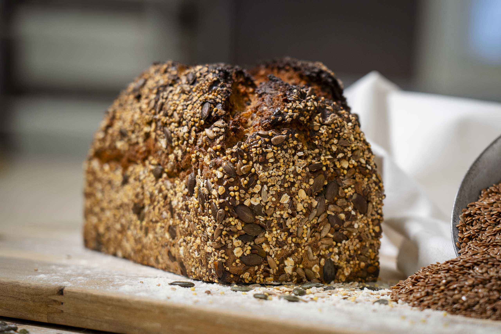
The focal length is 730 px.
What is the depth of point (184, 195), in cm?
41.0
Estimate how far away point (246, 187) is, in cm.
38.6
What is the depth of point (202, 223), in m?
0.394
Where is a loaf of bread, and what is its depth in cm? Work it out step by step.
Pixel: (236, 176)
Endpoints: (88, 158), (382, 194)
Span in pixels = sqrt((382 - 88)**2 + (194 - 158)**2) = 296 px
True span ~ 16.5 cm
Depth = focal length * true span / span in pixels = 730 * 16.5 / 296 = 40.7 cm
